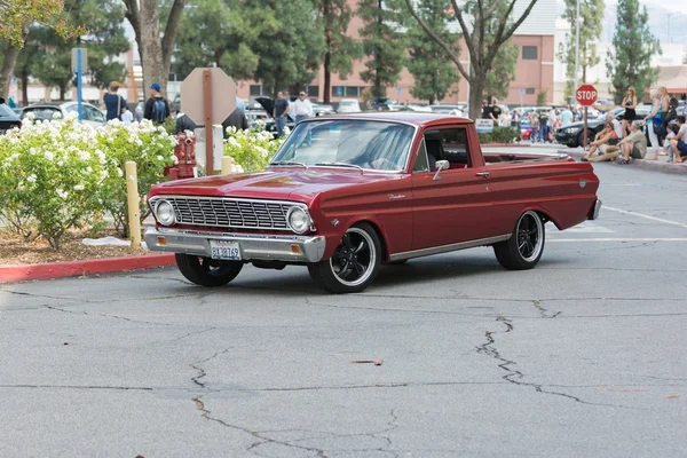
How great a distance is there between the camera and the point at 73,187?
43.1ft

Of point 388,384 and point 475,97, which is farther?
point 475,97

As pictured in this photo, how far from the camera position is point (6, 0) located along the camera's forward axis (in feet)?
49.1

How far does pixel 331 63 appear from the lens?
78562 mm

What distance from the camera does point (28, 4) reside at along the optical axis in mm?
14812

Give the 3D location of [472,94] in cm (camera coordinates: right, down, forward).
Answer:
(457, -477, 4341)

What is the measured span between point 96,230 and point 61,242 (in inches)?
16.3

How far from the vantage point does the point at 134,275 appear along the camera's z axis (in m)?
12.9

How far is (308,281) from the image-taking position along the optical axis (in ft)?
39.9

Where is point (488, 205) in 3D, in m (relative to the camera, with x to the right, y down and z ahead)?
(1.47, -0.24, 12.38)

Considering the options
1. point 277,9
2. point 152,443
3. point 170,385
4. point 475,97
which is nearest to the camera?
point 152,443

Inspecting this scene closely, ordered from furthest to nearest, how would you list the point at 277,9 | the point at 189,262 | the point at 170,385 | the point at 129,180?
the point at 277,9, the point at 129,180, the point at 189,262, the point at 170,385

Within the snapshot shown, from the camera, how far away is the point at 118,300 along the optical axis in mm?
10828

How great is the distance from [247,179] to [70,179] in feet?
9.43

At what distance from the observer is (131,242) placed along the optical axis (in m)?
14.2

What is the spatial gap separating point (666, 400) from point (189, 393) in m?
2.69

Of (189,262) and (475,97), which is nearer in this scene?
(189,262)

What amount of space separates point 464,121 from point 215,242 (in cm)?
321

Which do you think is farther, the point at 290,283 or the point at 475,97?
the point at 475,97

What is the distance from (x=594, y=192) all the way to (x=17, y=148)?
6479 millimetres

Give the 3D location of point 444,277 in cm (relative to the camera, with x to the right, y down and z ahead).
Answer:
(103, 49, 1244)

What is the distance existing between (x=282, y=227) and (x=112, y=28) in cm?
5592

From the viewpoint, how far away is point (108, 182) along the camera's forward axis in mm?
14227
